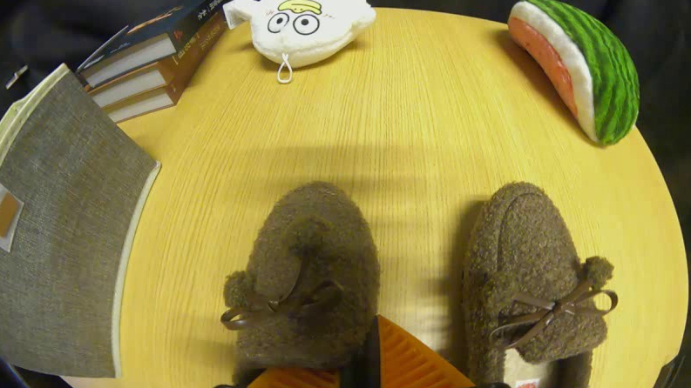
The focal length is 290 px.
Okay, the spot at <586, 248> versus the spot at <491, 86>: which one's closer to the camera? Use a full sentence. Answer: Comparing how far the spot at <586, 248> and the spot at <491, 86> are from the camera, the nearer is the spot at <586, 248>.
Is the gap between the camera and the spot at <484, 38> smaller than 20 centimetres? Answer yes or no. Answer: No
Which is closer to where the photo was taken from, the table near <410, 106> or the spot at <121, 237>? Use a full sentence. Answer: Looking at the table near <410, 106> and the spot at <121, 237>, the camera sits closer to the spot at <121, 237>.
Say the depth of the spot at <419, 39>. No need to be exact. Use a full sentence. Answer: The spot at <419, 39> lies at roughly 37 centimetres from the camera.
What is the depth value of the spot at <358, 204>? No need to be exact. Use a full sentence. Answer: The spot at <358, 204> has a depth from the camera of 23 centimetres.
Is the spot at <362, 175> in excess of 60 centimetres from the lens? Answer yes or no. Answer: No
